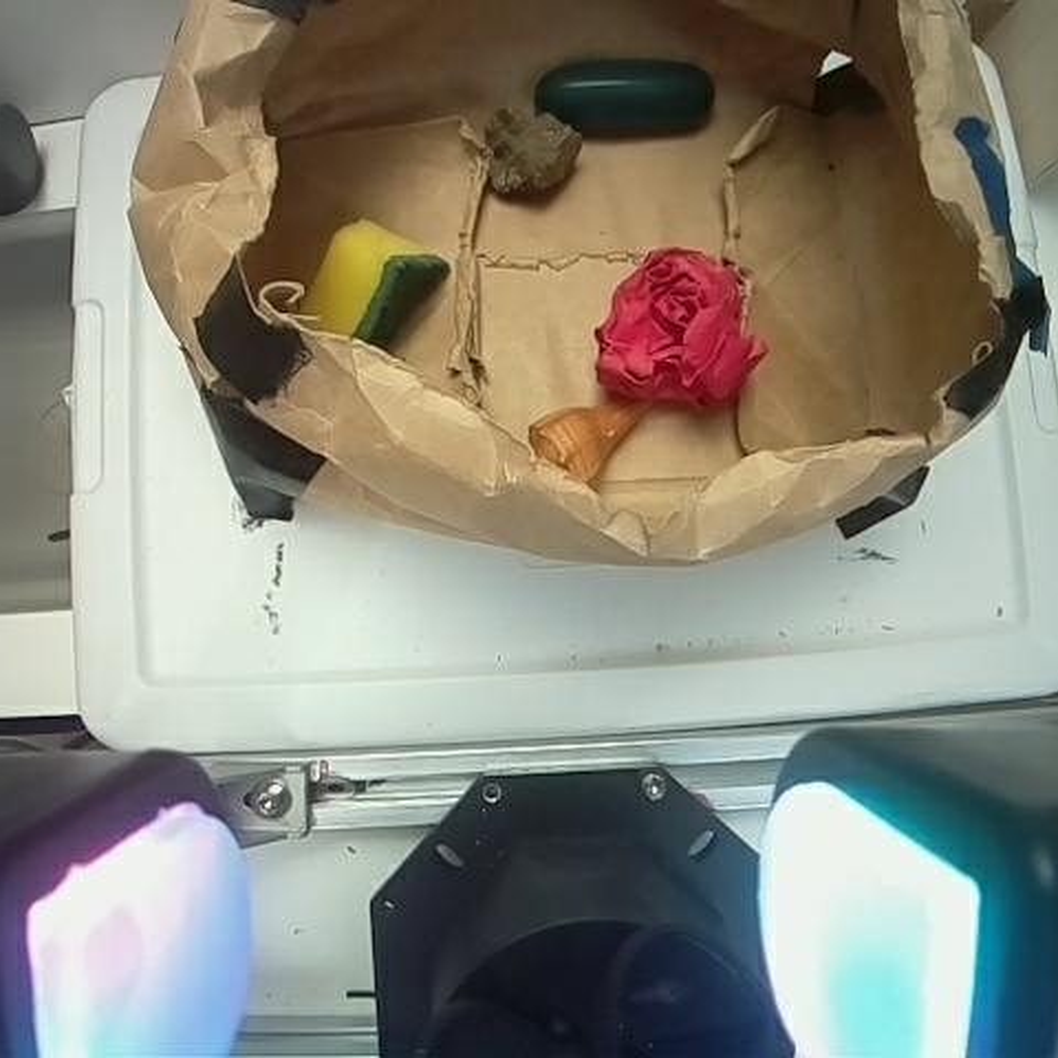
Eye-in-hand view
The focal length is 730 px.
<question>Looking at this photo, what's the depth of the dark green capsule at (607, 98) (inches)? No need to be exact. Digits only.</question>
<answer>11</answer>
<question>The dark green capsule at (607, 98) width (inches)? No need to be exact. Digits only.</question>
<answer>1</answer>
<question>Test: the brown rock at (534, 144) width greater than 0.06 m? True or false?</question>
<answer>false</answer>
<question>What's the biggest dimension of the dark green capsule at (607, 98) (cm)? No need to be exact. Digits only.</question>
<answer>7</answer>
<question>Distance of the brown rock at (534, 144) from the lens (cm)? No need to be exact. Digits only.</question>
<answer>27</answer>
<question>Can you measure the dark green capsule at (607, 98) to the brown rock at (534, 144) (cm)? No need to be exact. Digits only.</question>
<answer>4</answer>
